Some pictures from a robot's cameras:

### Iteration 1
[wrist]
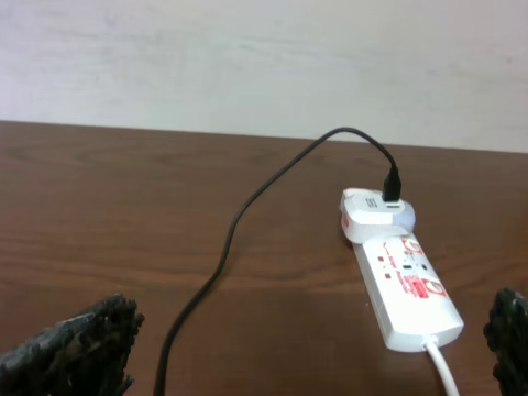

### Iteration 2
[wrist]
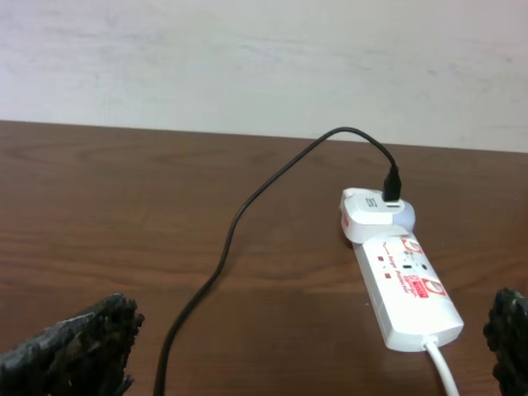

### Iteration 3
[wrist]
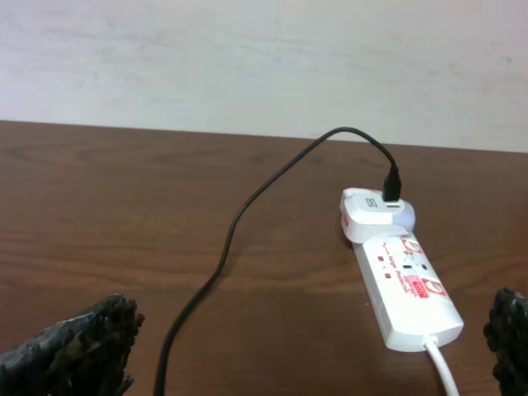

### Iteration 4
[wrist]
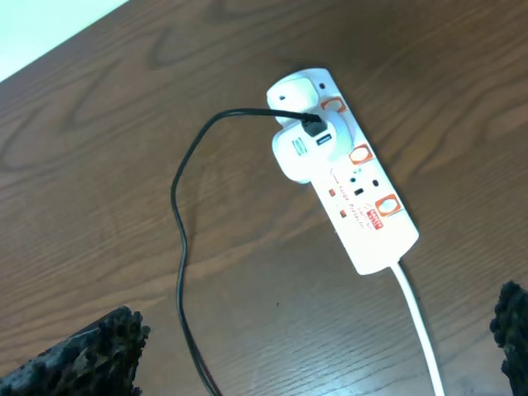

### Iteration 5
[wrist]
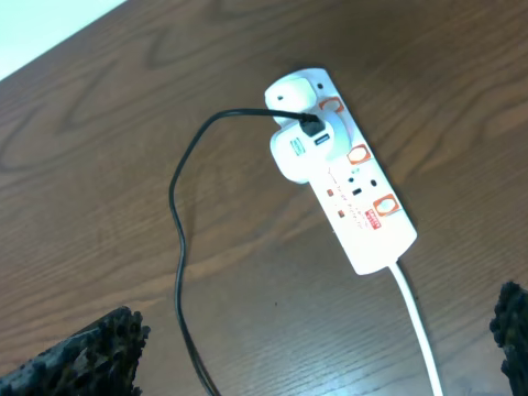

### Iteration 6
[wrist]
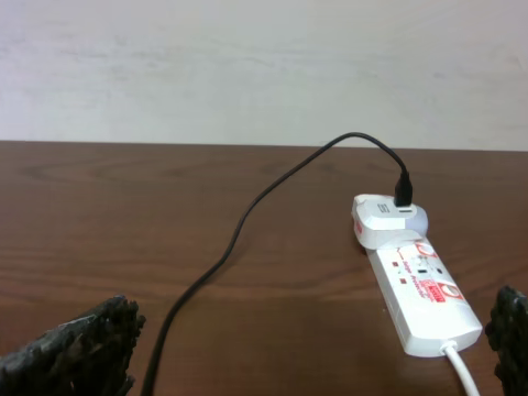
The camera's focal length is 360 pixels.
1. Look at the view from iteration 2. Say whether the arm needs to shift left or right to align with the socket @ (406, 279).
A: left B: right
B
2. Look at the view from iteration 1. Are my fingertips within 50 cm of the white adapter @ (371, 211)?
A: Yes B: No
A
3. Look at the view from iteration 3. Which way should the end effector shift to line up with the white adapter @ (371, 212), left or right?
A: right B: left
A
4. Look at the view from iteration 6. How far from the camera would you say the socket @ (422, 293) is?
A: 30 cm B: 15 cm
A
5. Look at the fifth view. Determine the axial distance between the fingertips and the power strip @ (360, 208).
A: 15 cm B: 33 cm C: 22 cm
C
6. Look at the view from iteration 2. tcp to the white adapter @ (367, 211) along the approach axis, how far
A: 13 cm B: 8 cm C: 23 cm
C
